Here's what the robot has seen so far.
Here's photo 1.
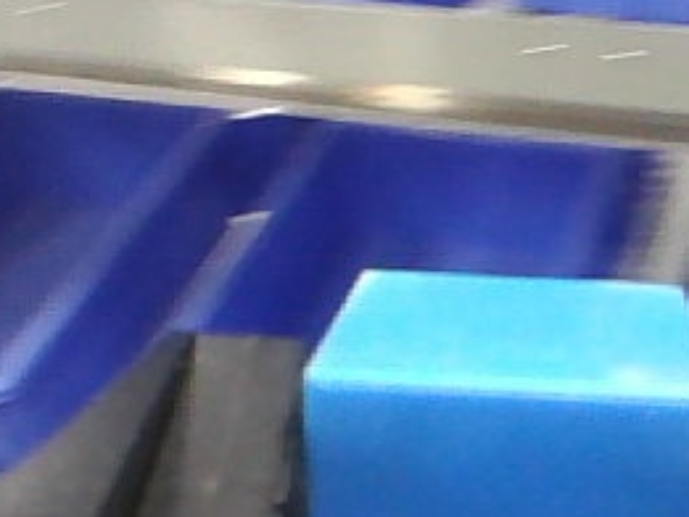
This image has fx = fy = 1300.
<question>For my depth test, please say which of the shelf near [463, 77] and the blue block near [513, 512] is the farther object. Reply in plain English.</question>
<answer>The shelf is the more distant one.</answer>
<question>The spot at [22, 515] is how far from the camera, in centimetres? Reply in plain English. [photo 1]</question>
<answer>Approximately 9.0 cm.</answer>
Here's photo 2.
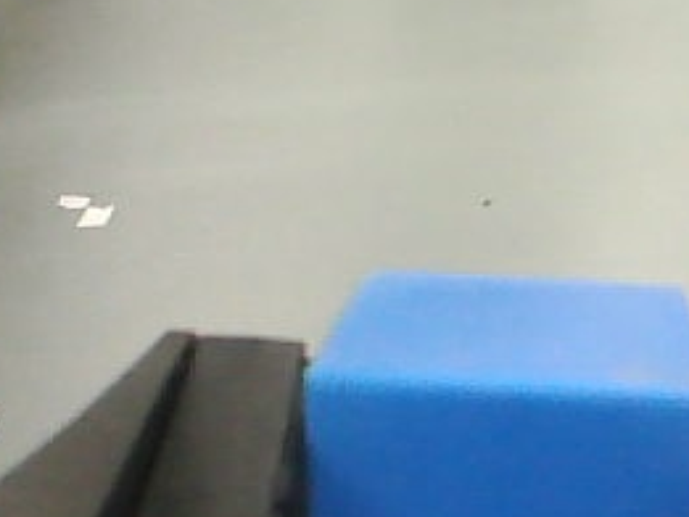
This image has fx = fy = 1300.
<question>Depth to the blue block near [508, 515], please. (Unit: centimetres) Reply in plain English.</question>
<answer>Estimated at 10.5 cm.</answer>
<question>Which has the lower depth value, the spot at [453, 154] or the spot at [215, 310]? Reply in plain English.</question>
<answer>The spot at [215, 310] is closest.</answer>
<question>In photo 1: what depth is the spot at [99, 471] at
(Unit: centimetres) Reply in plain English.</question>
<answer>9.6 cm or so.</answer>
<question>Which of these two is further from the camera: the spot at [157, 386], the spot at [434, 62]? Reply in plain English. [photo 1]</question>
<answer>The spot at [434, 62] is the more distant one.</answer>
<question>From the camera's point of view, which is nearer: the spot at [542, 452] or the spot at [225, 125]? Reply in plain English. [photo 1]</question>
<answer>The spot at [542, 452].</answer>
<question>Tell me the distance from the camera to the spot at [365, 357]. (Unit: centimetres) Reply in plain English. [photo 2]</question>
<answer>Looks like 10.8 cm.</answer>
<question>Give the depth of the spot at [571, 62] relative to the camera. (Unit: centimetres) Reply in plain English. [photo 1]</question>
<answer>Approximately 84.9 cm.</answer>
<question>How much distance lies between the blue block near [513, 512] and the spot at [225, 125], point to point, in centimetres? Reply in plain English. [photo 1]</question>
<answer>Best guess: 134.8 cm.</answer>
